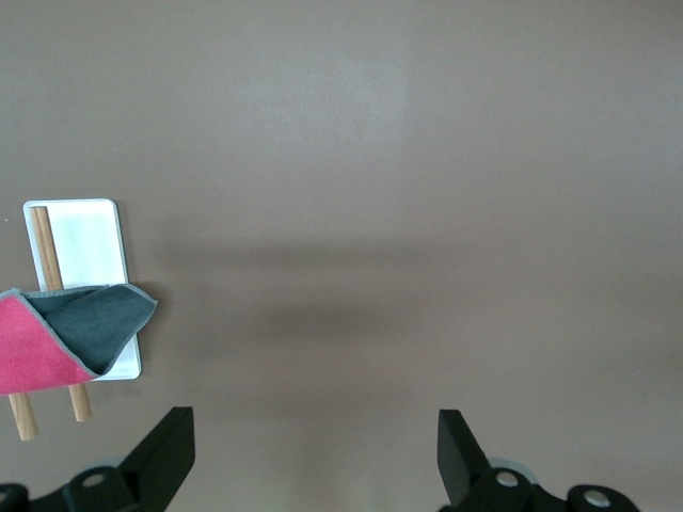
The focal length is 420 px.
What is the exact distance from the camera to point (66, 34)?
459mm

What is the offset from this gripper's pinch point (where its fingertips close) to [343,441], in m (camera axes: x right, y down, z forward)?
(0.008, 0.198, 0.430)

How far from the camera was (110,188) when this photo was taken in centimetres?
49.8

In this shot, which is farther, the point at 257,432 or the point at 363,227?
the point at 257,432

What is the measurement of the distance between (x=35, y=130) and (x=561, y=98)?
2.062 ft

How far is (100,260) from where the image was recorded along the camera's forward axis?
51.5cm

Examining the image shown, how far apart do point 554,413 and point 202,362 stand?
50.9 cm

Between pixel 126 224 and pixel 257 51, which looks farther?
pixel 126 224

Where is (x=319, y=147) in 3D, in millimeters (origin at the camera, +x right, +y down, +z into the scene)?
(-30, -136, 500)

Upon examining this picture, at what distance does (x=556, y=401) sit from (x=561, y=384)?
28mm

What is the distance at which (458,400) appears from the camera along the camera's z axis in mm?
588

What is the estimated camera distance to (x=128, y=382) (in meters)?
0.557

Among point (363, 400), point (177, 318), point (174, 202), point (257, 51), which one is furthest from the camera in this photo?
point (363, 400)

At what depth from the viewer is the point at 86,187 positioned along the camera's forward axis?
49.7cm

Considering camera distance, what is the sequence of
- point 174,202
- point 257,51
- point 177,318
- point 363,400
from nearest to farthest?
point 257,51 < point 174,202 < point 177,318 < point 363,400

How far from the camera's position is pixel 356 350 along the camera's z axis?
563 millimetres

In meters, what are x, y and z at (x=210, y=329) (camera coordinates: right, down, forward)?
(-0.177, 0.090, 0.546)

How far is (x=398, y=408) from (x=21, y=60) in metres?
0.630

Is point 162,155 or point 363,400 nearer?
point 162,155

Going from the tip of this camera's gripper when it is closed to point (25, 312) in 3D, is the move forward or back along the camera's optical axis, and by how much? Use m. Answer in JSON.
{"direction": "forward", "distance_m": 0.226}

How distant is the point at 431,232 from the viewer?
0.530 meters

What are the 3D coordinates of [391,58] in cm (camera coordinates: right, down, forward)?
(5.4, -23.7, 48.1)

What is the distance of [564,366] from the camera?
58.5 centimetres

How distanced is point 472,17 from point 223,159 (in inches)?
13.19

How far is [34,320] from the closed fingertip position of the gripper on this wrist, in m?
0.369

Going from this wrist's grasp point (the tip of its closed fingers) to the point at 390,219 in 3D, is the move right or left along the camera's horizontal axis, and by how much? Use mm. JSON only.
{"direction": "right", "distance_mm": 68}

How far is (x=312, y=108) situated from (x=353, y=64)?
6.9 centimetres
